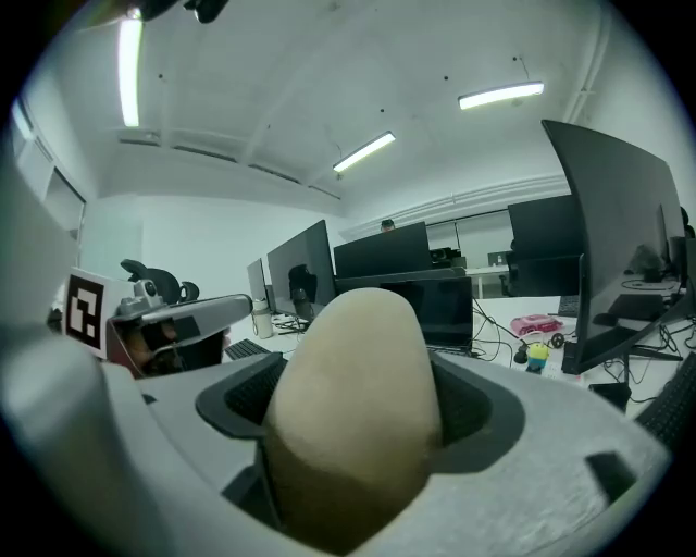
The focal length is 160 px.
Distance, the surface at <440, 180> to the surface at <270, 334>? [meters] No need to be exact. Digits only.
3.5
In this image, is the surface at <438, 165> over 2 m away from the camera? Answer yes or no.
yes
Is the distance from the camera to the surface at <295, 207> smaller than the distance from the camera to the surface at <270, 334>? Answer yes or no.
no
How far away does the surface at <452, 217> sit from the point where this was shot? [meters] No need to be exact. Digits only.
2.7
Which is further off, the surface at <440, 180> or the surface at <206, 321>?
surface at <440, 180>
